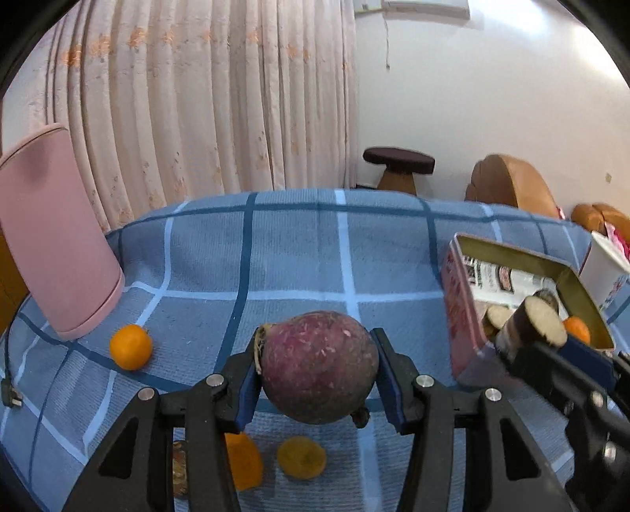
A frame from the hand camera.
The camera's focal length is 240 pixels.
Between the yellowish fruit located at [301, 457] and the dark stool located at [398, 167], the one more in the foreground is the yellowish fruit.
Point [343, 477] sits 4.1 inches from the camera.
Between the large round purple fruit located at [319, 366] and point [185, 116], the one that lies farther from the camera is point [185, 116].
